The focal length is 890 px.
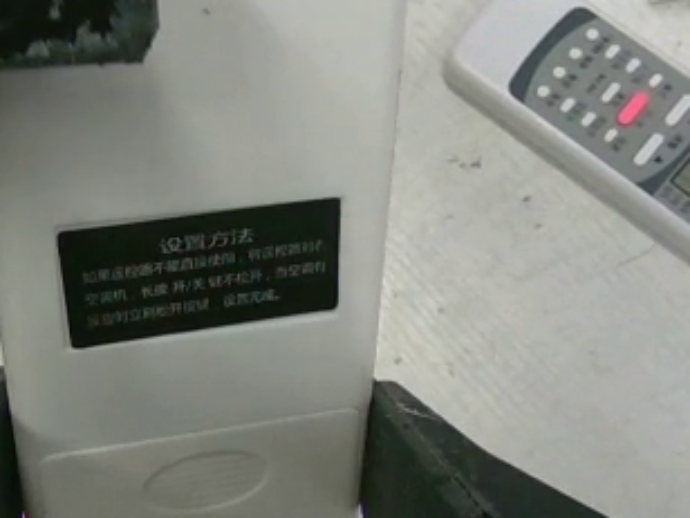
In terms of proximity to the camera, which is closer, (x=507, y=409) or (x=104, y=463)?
(x=104, y=463)

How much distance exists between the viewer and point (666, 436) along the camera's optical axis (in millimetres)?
336

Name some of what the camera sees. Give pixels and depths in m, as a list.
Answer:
- remote control (196, 200): 0.106 m
- battery cover (196, 492): 0.126 m

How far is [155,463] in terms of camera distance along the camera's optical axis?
0.398ft

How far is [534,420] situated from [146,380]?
0.24m

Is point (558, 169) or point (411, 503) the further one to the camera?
point (558, 169)

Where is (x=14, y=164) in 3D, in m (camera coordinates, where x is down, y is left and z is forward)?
(-0.011, 0.038, 0.097)

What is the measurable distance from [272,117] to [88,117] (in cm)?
2.2

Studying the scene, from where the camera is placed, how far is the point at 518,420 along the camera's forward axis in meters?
0.34

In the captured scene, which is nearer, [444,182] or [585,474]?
[585,474]

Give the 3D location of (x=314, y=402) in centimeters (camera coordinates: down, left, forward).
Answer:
(2.0, 0.5, 12.6)

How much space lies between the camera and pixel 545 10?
35.2cm

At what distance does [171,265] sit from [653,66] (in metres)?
0.28

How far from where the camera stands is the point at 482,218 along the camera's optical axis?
351 millimetres

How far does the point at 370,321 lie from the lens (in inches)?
4.93

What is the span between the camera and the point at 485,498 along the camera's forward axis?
9.4cm

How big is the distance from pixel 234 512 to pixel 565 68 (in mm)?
260

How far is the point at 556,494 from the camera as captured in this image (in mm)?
98
